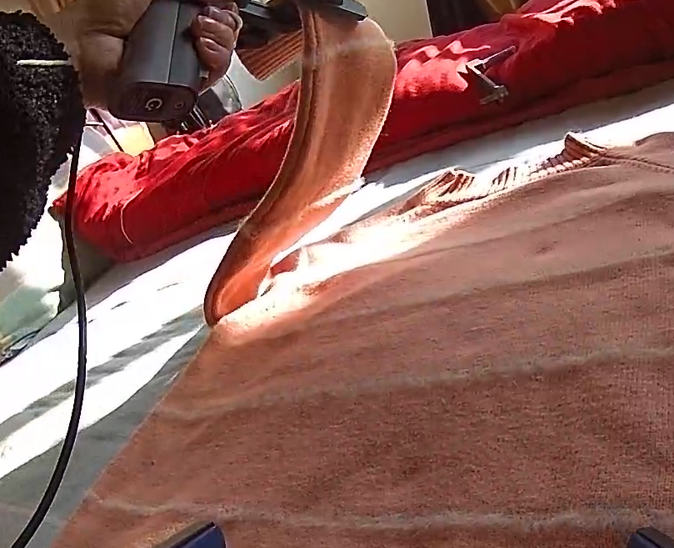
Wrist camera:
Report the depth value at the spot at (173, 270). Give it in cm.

roughly 96.7 centimetres

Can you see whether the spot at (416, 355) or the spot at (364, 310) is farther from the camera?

the spot at (364, 310)

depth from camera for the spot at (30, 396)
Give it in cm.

roughly 76.7 centimetres

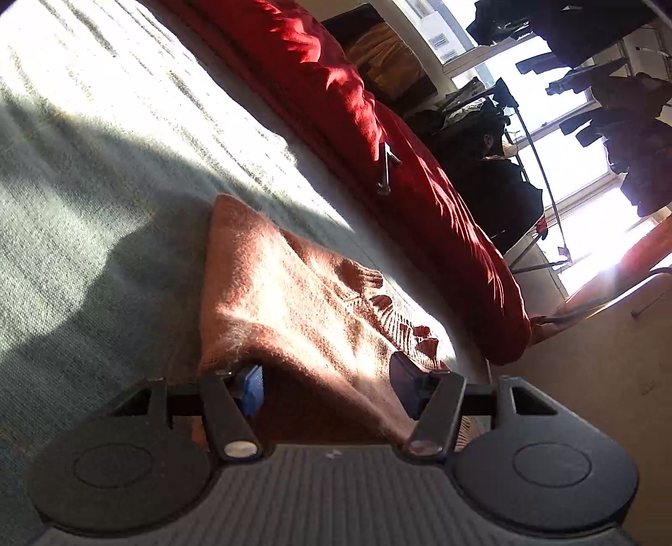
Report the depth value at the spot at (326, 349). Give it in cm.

roughly 22.7 centimetres

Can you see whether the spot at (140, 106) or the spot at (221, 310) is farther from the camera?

the spot at (140, 106)

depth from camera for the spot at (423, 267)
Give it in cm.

roughly 64.1 centimetres

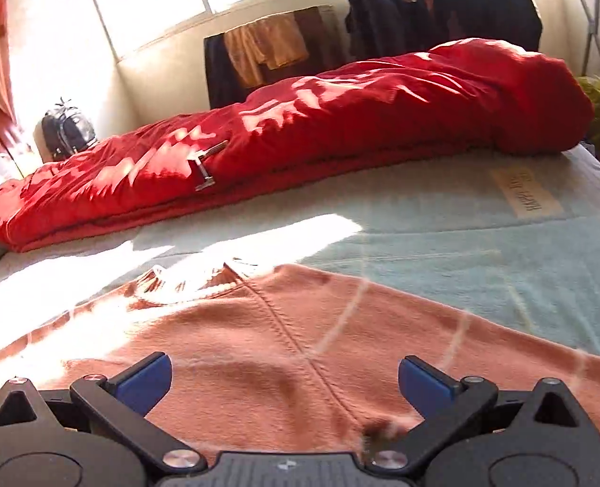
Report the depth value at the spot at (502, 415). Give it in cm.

roughly 7.3 centimetres

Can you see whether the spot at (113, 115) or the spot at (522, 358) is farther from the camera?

the spot at (113, 115)

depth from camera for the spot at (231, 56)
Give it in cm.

roughly 146.9 centimetres

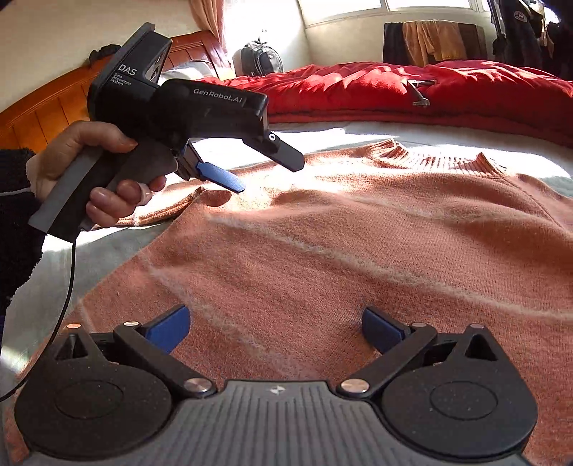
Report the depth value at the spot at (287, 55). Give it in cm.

roughly 184.1 centimetres

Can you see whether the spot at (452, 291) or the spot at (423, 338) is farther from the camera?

the spot at (452, 291)

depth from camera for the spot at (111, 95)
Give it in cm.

roughly 13.6 centimetres

